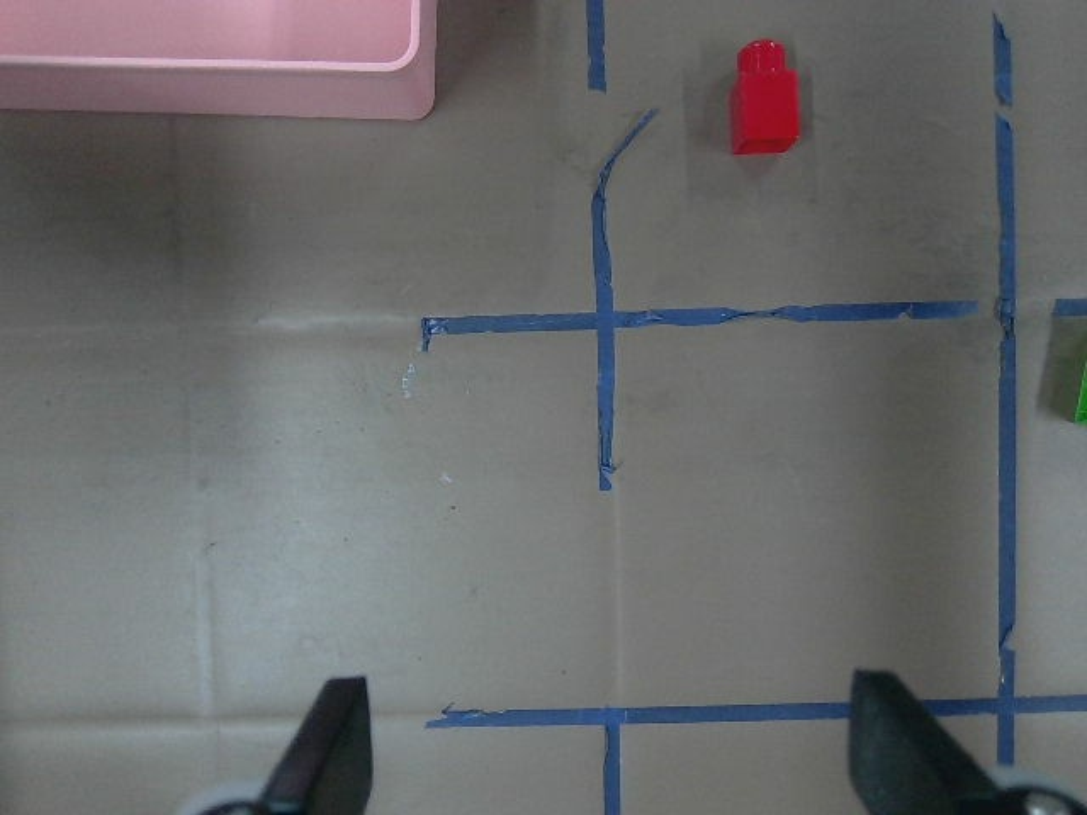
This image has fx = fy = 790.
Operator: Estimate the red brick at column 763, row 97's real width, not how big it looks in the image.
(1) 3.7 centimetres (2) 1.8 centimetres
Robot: 1
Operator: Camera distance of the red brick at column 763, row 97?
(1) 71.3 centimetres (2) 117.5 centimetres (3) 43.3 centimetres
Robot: 3
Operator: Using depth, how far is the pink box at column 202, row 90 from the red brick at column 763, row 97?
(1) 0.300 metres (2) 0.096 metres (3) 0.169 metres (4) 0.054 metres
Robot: 1
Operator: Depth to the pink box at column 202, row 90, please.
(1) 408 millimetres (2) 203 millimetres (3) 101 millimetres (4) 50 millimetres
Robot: 1
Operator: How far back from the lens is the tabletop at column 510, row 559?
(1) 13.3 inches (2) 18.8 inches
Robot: 2
